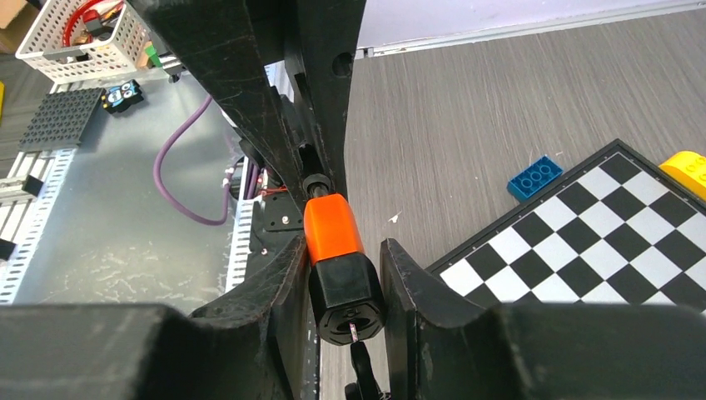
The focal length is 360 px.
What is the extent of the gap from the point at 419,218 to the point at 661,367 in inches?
18.01

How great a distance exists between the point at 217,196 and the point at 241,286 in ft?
1.642

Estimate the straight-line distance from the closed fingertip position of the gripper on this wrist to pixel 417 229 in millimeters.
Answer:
340

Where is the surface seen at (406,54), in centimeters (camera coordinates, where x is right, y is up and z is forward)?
(9.0, 25.6, 62.8)

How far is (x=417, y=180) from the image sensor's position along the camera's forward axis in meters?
0.512

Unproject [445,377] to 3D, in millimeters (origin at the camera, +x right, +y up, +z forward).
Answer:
(13, -25, 50)

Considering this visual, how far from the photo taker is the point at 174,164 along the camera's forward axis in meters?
0.598

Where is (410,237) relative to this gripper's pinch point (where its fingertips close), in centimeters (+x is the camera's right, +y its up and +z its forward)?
(7.6, -3.2, 32.5)

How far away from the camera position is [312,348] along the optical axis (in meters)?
0.431

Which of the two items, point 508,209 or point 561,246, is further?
point 508,209

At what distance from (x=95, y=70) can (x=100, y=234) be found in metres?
0.380

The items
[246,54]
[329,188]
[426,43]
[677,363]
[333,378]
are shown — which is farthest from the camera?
[426,43]

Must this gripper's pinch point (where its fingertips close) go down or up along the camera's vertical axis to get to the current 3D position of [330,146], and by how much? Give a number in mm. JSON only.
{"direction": "up", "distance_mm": 38}

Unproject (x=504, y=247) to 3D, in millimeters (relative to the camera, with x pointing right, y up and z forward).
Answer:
(178, -55, 427)

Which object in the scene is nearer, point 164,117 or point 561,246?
point 561,246

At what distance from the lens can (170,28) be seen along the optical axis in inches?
3.19

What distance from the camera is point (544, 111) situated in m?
0.527

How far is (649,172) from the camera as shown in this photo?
17.28 inches

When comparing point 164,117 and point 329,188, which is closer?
point 329,188

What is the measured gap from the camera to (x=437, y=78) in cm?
59.1

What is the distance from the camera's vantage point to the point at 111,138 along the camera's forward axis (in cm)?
65.1

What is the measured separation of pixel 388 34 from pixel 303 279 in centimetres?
69.0

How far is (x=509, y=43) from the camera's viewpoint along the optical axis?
1.964ft

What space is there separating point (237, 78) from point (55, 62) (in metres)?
0.853

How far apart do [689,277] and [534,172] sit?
0.624ft

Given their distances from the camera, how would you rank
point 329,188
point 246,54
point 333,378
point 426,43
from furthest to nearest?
point 426,43, point 333,378, point 329,188, point 246,54

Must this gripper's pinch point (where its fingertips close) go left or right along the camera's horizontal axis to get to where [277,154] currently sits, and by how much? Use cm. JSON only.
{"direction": "left", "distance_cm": 2.5}
